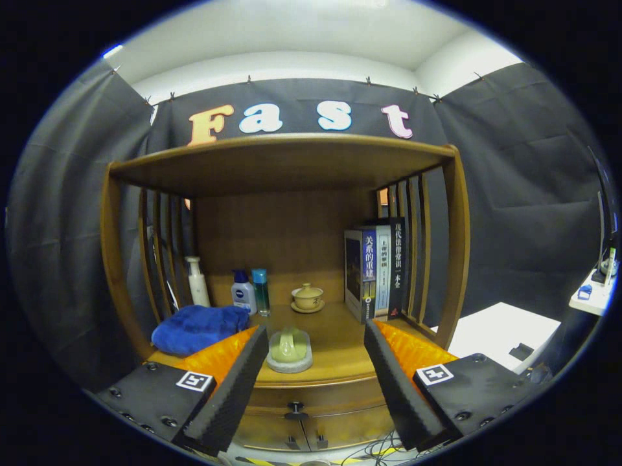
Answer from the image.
Question: From where this photo was taken, how far away is the wooden shelf @ (280, 162)? No need to be exact.
Answer: about 33 cm

Question: The bunched blue cloth @ (197, 327) nearer to the lens than the white-and-blue bottle @ (243, 292)?
Answer: yes

Question: I want to know how far the small lidded cup @ (307, 296) is from the camera. No need to be exact.
Answer: about 51 cm

